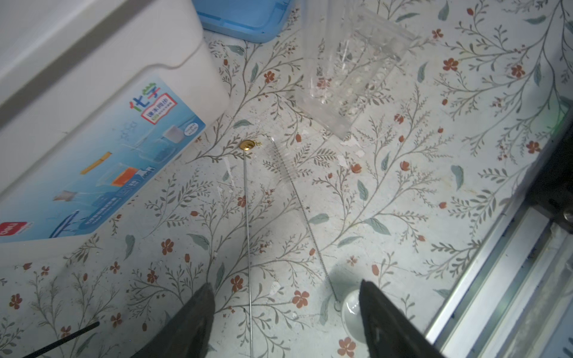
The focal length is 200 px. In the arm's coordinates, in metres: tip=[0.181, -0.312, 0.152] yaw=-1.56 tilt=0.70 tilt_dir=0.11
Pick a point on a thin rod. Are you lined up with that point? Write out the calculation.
Thin rod: pixel (248, 229)
Where the gripper would land if it went straight down: (294, 256)
Gap right in the picture: about -0.054 m
Gap up in the picture: about 0.029 m
Picture right, in the arm's axes = (cos(yaw), sin(yaw)) = (cos(-1.56), sin(-1.56)) = (0.011, -1.000)
Picture up, in the arm's axes = (-sin(yaw), cos(yaw)) = (1.000, 0.011)
Move = gap right * picture right + gap up * picture up = -0.054 * (0.011, -1.000) + 0.029 * (1.000, 0.011) = (0.028, 0.054) m
Target = tip + move = (0.181, -0.312) + (0.028, 0.054) = (0.209, -0.258) m
Length of the move = sqrt(0.028^2 + 0.054^2) = 0.061 m
Lined up (within 0.02 m)? 0.061 >= 0.02, so no
